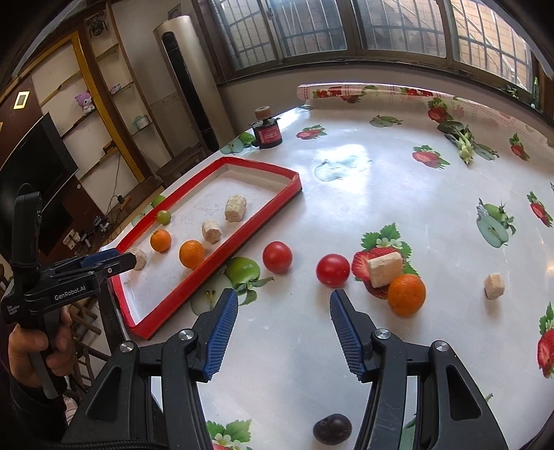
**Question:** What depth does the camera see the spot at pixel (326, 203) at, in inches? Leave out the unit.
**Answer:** 11.1

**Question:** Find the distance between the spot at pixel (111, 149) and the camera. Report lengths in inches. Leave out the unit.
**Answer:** 53.8

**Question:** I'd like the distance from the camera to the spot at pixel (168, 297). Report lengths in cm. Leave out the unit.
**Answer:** 19.8

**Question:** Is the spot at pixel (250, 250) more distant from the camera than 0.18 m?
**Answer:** Yes

